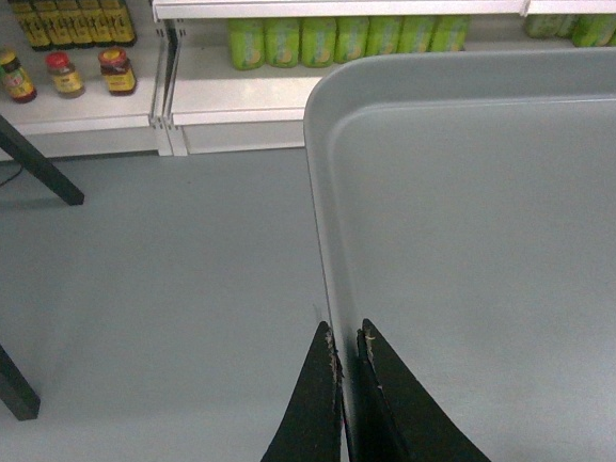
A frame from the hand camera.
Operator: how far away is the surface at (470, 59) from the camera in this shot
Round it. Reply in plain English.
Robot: The camera is 16 cm from the surface at (470, 59).
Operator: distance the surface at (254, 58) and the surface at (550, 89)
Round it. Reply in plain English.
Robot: 121 cm
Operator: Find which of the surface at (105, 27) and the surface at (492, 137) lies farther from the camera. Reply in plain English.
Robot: Farther: the surface at (105, 27)
